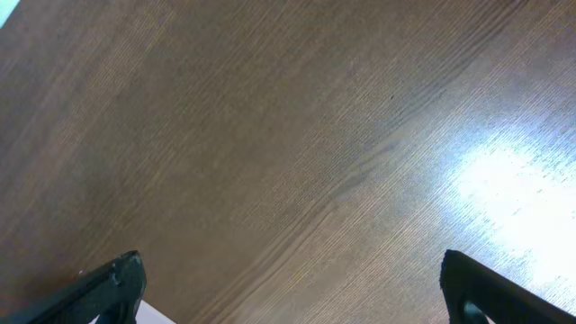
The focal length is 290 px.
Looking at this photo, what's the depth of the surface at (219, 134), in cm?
33.0 cm
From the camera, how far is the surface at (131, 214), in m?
0.345 m
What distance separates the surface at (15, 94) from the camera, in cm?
33.8 cm
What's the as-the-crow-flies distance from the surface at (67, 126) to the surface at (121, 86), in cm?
8.3 cm
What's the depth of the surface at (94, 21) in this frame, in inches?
12.8 in
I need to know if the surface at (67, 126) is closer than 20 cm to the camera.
no
